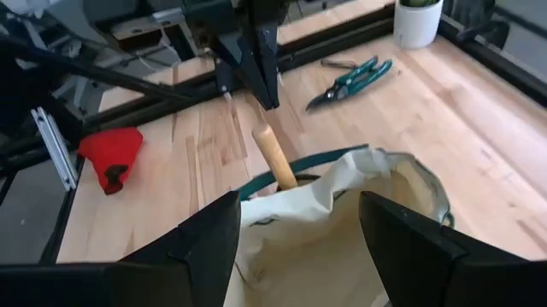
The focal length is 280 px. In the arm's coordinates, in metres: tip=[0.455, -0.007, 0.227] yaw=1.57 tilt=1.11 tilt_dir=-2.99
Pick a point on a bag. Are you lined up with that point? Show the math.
Bag: at (304, 264)
Spot straight below the gripper: below the picture
Offset right in the picture ≈ -0.047 m
Offset up in the picture ≈ 0.056 m
Picture right, in the arm's axes = (cos(yaw), sin(yaw)) = (cos(1.57), sin(1.57)) = (0.001, 1.000)
Picture up, in the arm's axes = (-sin(yaw), cos(yaw)) = (-1.000, 0.001)
Move = offset right · picture right + offset up · picture up = -0.047 · (0.001, 1.000) + 0.056 · (-1.000, 0.001) = (-0.056, -0.047) m
Target = tip + move = (0.455, -0.007) + (-0.056, -0.047) = (0.399, -0.054) m
Length of the move = √((-0.056)² + (-0.047)²) = 0.073 m
Lined up (within 0.02 m)? 0.073 ≥ 0.02, so no
